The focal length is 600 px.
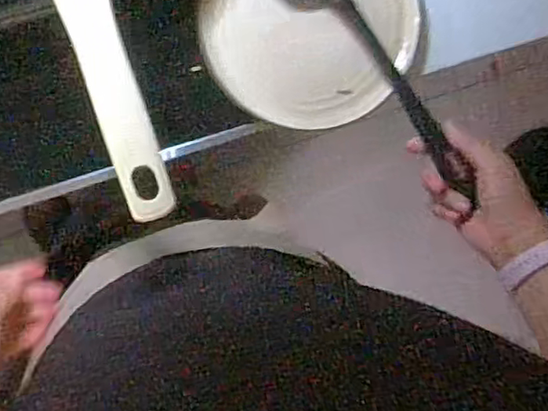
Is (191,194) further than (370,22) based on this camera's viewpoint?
Yes

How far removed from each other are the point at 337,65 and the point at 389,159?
9.9 centimetres

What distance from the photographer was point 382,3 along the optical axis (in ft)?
1.764

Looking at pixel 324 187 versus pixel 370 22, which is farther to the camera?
pixel 324 187

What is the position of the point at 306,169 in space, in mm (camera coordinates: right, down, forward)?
(31, -37, 599)

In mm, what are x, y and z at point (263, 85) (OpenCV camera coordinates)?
(-9, -109, 543)

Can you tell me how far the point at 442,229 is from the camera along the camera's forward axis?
56.8 cm

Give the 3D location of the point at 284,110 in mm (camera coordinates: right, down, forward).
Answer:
(9, -88, 554)

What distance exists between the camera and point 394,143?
1.859 ft

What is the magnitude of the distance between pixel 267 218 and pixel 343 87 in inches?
6.13

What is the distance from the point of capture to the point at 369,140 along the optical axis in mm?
572

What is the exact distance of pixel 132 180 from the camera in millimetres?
397

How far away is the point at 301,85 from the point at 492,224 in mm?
203

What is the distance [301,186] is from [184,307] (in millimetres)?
229

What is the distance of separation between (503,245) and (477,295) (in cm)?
4.9

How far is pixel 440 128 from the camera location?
0.553 m

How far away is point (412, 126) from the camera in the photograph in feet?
1.832

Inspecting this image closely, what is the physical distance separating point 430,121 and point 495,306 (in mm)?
165

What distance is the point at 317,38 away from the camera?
539 millimetres

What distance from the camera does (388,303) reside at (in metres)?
0.377
